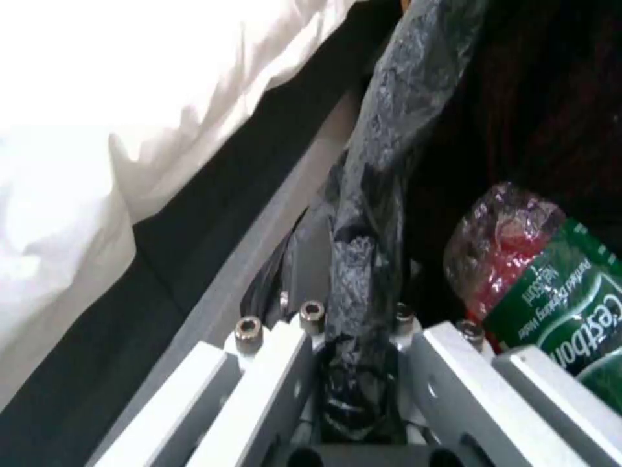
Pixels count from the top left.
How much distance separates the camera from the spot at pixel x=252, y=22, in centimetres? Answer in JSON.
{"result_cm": 41.3}
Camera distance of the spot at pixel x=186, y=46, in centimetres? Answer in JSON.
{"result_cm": 35.0}
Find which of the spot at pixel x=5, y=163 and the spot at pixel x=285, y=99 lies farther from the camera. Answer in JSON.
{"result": "spot at pixel x=285, y=99"}
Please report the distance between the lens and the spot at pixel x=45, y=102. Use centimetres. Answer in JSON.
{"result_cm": 24.6}
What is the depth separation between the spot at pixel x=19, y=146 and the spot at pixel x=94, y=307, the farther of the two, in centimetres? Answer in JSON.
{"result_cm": 9.3}
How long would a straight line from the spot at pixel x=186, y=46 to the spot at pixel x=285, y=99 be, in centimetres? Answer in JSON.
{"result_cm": 19.6}
